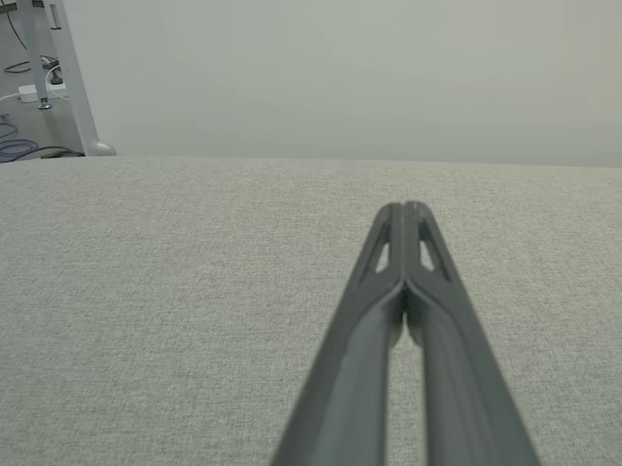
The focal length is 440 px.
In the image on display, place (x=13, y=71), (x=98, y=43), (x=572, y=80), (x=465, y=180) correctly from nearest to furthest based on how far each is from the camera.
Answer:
(x=465, y=180) → (x=572, y=80) → (x=98, y=43) → (x=13, y=71)

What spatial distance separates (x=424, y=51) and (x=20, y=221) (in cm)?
51.5

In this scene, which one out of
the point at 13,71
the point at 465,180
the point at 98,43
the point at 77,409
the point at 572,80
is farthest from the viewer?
the point at 13,71

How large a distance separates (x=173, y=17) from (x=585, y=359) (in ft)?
2.116

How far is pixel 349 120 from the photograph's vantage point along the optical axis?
68.3 cm

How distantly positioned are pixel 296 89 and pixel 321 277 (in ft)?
1.437

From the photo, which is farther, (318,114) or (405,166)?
(318,114)

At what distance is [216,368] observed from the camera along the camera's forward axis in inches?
10.03

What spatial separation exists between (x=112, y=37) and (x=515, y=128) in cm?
62.8

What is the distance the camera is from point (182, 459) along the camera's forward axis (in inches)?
8.66

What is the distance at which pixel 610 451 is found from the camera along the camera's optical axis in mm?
201

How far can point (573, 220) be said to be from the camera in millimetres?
352

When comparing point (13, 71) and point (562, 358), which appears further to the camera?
point (13, 71)

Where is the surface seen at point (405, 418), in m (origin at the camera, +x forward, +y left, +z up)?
(0.223, -0.048, -0.094)

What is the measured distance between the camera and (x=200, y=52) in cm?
64.7

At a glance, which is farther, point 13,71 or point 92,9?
point 13,71

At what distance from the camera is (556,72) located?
0.585 meters

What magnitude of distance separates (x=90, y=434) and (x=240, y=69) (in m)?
0.543

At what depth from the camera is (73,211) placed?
0.385 metres

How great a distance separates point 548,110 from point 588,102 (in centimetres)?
6.4

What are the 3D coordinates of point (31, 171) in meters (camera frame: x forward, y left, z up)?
(0.465, 0.270, 0.062)

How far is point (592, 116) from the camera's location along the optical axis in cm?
62.1

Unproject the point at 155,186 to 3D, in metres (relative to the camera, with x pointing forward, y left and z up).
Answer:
(0.415, 0.137, 0.043)
